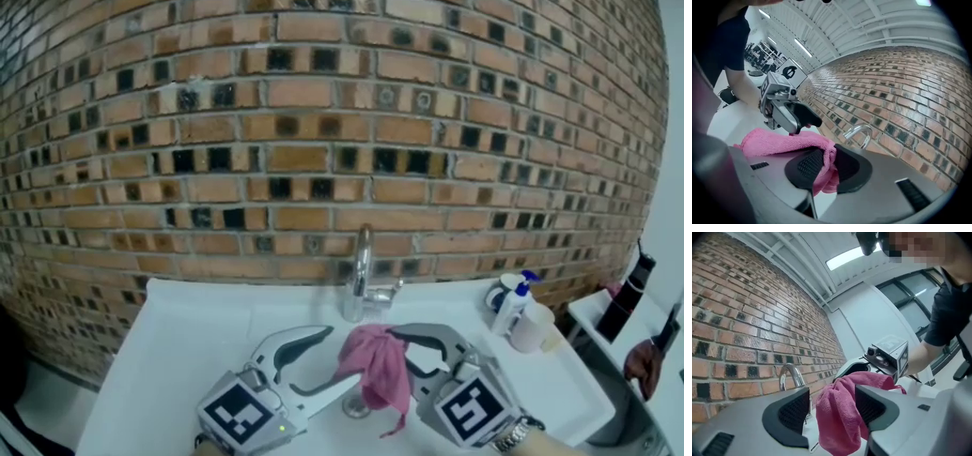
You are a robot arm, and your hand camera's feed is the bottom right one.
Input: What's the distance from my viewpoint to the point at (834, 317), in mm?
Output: around 1876 mm
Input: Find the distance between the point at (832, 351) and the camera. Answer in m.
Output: around 1.020 m
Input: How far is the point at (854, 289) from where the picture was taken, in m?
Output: around 1.791 m
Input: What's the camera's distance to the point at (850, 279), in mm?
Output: around 1770 mm
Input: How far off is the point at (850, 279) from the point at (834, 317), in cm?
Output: around 118.2 cm
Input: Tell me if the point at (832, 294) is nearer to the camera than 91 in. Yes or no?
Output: yes
